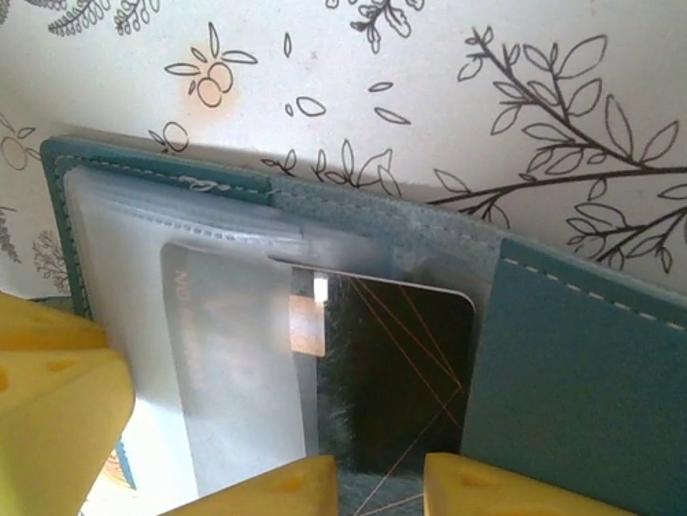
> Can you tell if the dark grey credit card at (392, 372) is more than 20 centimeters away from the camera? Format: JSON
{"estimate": false}
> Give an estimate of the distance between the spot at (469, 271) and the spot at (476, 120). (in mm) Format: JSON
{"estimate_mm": 21}
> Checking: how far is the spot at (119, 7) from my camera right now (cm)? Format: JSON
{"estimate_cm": 9.7}
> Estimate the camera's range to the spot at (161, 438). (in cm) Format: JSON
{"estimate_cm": 13.1}
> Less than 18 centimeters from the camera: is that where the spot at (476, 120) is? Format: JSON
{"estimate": true}
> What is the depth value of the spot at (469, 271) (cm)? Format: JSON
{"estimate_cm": 7.5}
